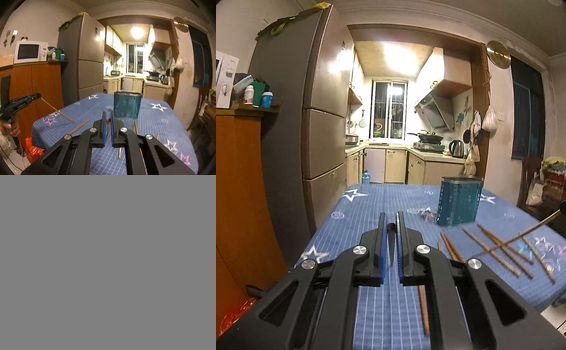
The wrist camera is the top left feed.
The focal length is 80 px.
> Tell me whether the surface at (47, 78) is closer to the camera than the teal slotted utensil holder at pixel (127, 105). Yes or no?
No.
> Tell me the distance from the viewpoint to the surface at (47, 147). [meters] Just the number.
0.203
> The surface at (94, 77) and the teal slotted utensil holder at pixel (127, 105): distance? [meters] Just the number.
0.845
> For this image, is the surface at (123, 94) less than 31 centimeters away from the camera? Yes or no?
No.
